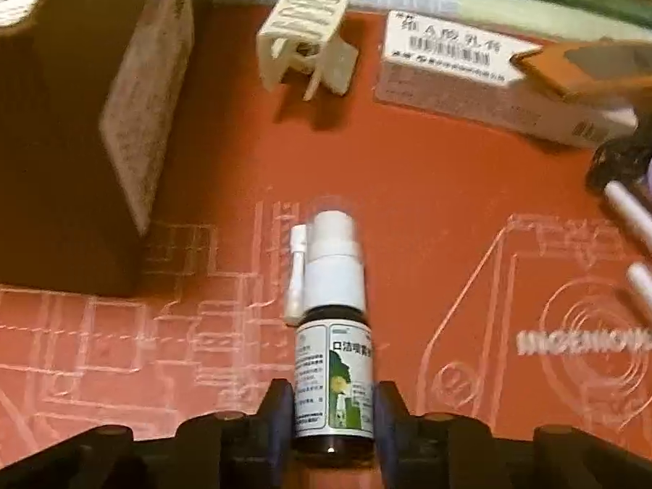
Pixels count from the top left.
Find the white clip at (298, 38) in the image. Is the small white box at (442, 67) to the right or left of it?
Right

Relative to the spray bottle, is the small white box at (442, 67) on the left or the right in the image?
Right

Would the robot find the spray bottle too wide for its fingers, which open to 10 mm?
Yes

